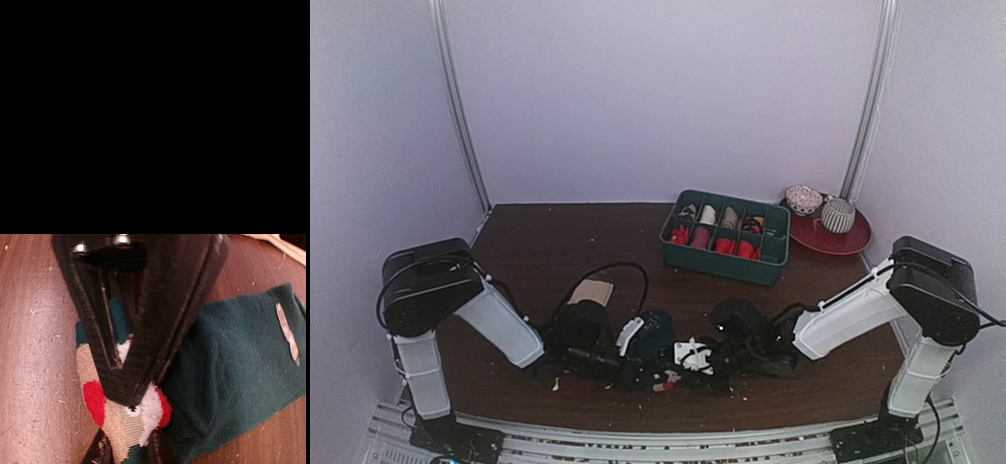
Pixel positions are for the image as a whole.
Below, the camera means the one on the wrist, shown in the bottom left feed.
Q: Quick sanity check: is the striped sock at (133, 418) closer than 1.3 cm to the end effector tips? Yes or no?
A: No.
